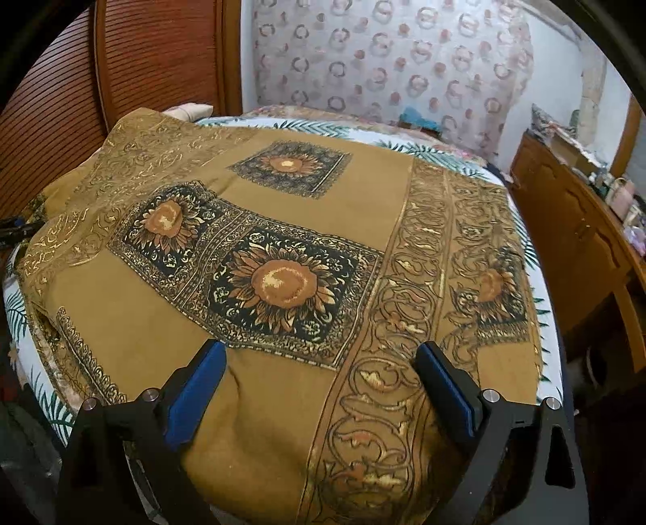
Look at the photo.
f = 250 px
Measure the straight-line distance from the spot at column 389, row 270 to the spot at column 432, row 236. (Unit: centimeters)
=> about 5.6 centimeters
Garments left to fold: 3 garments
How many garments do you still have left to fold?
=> There are 3 garments left to fold.
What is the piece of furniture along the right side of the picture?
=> It is a wooden desk or dresser with items on top.
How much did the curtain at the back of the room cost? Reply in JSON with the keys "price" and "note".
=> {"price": null, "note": "The price of the curtain can't be told from the photo."}
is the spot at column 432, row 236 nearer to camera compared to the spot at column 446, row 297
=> no
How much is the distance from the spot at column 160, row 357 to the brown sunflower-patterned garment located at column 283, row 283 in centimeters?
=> about 8.2 centimeters
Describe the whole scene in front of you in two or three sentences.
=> You are looking at a bedroom where a large golden-brown cloth with dark floral panels is spread over a bed. The bed has a white sheet with green leaf patterns and a wooden headboard on the left. A patterned curtain hangs at the back, and a wooden desk with various items on it stands on the right.
